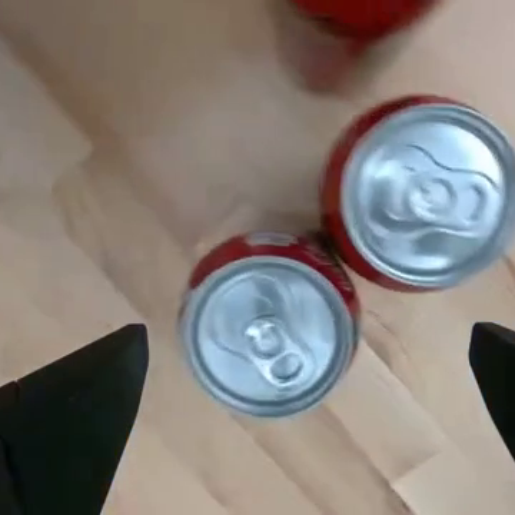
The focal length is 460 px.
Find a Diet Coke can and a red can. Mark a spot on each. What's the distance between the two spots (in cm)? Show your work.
Diet Coke can: pixel (269, 315), depth ~ 14.6 cm
Red can: pixel (339, 47), depth ~ 25.0 cm
Difference in the image plane ~ 13.8 cm
Depth difference = 25.0 - 14.6 = 10.4 cm
Distance = sqrt(difference in the image plane**2 + depth difference**2) = sqrt(13.8**2 + 10.4**2) = 17.3 cm
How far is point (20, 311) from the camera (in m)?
0.281
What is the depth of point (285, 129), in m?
0.258
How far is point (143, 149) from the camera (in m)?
0.263
